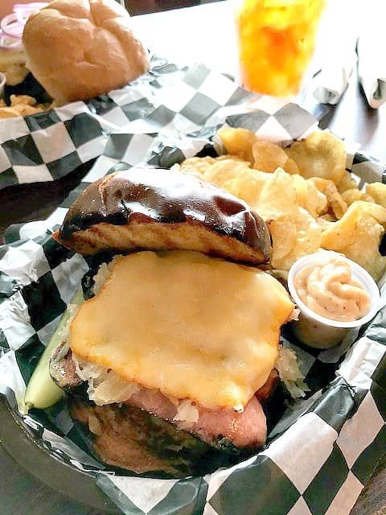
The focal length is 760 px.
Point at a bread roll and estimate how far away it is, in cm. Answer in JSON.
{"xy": [164, 217], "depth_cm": 35.9}
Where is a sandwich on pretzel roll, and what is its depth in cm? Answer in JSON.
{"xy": [175, 304], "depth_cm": 36.8}
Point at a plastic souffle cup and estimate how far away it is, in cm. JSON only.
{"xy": [319, 323], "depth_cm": 40.1}
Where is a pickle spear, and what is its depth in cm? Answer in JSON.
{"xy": [41, 372], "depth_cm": 39.3}
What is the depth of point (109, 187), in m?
0.380
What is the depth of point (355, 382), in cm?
36.4
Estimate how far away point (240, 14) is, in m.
0.554
